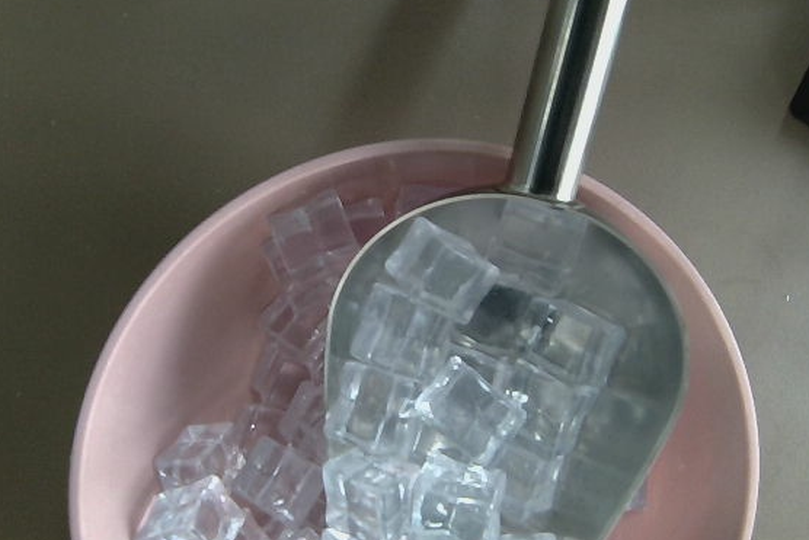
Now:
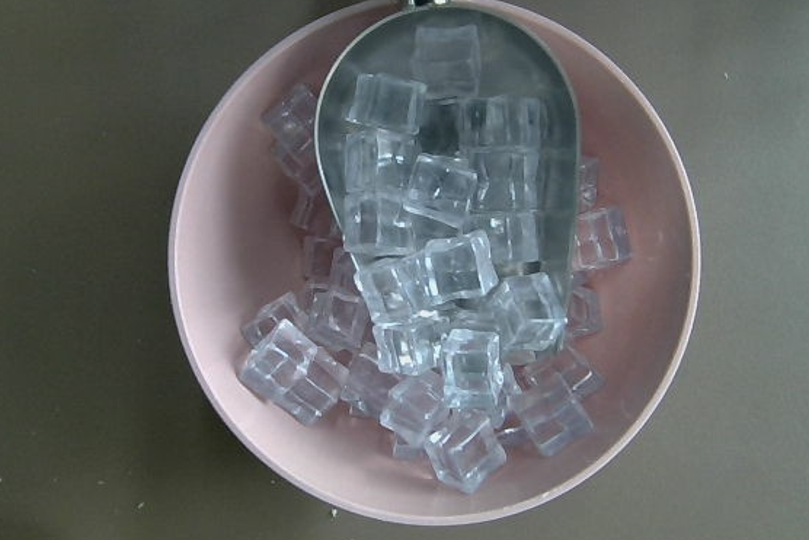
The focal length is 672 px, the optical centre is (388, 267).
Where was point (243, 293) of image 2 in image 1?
[171, 408]
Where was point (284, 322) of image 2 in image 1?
[213, 480]
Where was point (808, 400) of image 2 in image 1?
out of view
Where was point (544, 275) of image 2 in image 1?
out of view
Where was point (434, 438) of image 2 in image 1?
out of view
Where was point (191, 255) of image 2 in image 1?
[119, 383]
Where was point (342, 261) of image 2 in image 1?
[311, 417]
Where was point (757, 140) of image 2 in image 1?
[793, 379]
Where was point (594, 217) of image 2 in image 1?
hidden
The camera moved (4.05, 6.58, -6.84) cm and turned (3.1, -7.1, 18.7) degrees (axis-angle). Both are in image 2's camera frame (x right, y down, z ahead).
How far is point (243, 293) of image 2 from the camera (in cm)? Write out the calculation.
In image 1: (171, 408)
Lens distortion: small
Corrected for the turn = (171, 408) rotated by (-3.1, 7.1, -18.7) degrees = (317, 490)
Parallax in y = 490 - 293 = 197 px
Pixels from centre = 490 - 267 = 223 px
Depth = (focal length · move down - pixels from centre · move ahead) / parallax = (672 · 6.58 - 223 · (-6.84)) / 197 = (4421.76 - (-1525.32)) / 197 = 5947.08 / 197 = 30.2 cm
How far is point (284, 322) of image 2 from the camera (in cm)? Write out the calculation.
In image 1: (213, 480)
Lens distortion: small
Corrected for the turn = (213, 480) rotated by (-3.1, 7.1, -18.7) degrees = (378, 548)
Parallax in y = 548 - 322 = 226 px
Pixels from centre = 548 - 267 = 281 px
Depth = (focal length · move down - pixels from centre · move ahead) / parallax = (672 · 6.58 - 281 · (-6.84)) / 226 = (4421.76 - (-1922.04)) / 226 = 6343.8 / 226 = 28.1 cm
